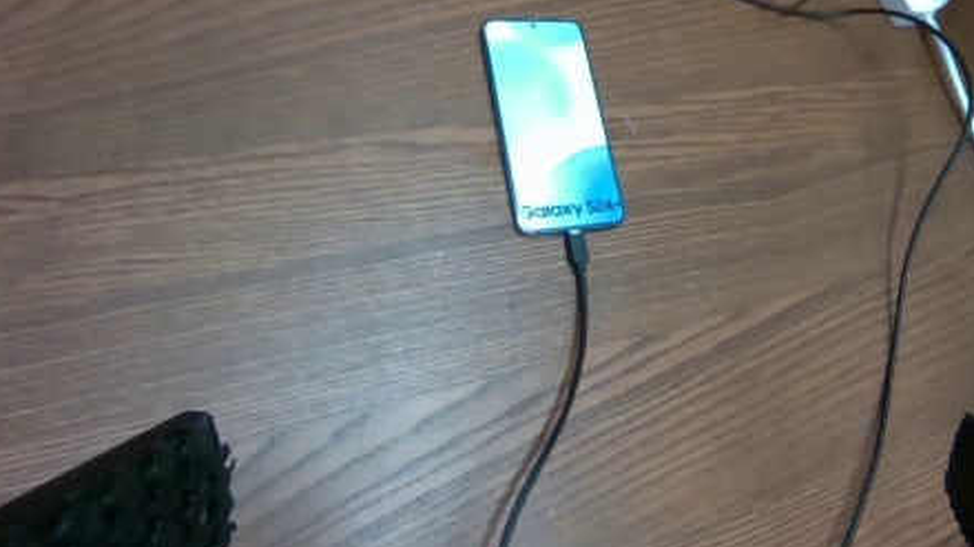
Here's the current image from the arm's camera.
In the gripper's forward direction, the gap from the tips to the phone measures 362 millimetres.
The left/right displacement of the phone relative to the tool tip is 9 millimetres left.
